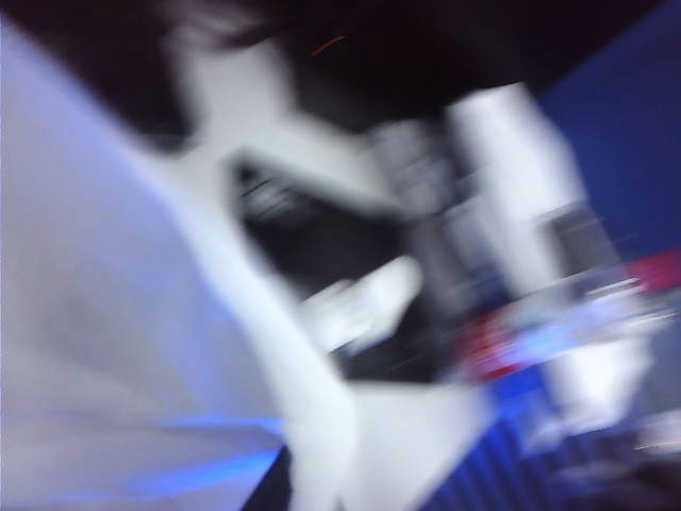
camera depth of point 356,408:
41.8 centimeters
camera depth of point 552,397:
51.7 centimeters
camera depth of point 277,274:
42.1 centimeters
